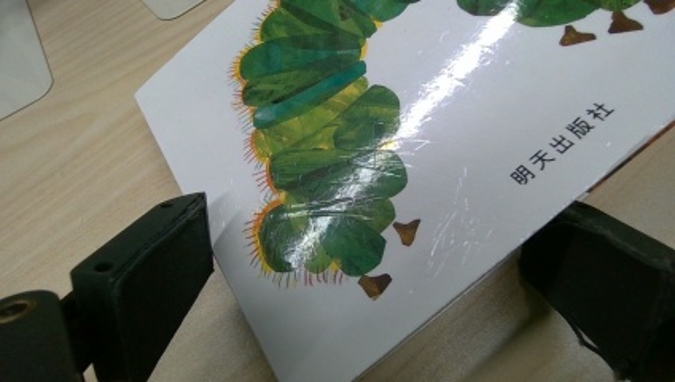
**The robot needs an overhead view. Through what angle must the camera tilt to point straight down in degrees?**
29°

